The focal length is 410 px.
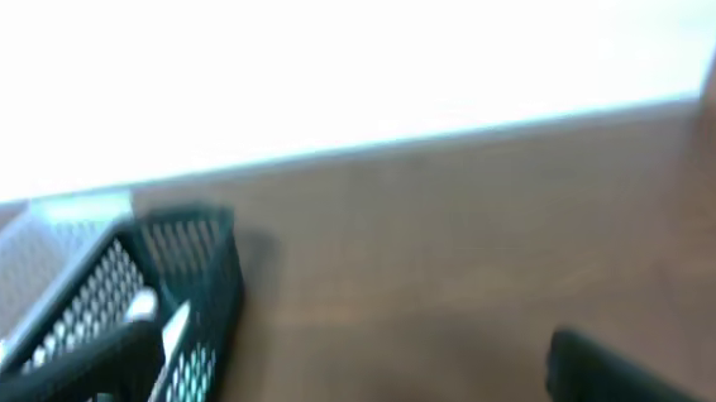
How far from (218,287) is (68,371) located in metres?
0.286

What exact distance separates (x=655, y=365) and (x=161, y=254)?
0.443 meters

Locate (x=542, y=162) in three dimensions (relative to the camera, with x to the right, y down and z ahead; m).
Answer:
(0.242, -0.051, 0.542)

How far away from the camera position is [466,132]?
2.107 feet

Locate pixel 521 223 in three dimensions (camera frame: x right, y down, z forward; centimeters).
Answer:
(17.8, 2.4, 44.9)

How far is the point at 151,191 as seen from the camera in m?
0.626

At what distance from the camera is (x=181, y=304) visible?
0.414 m

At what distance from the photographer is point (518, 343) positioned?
328mm

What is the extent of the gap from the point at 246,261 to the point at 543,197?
350 millimetres

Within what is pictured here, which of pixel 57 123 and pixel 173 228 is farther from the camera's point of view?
pixel 57 123

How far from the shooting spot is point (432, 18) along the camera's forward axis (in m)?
0.538

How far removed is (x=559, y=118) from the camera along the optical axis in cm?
63.6

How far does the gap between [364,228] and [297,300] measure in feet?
0.403

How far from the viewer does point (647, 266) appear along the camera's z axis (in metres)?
0.374

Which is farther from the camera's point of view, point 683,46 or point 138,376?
point 683,46

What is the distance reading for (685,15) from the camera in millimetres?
561

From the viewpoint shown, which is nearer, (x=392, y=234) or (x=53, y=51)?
(x=392, y=234)

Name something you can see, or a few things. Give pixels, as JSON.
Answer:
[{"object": "black basket", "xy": [197, 269]}]
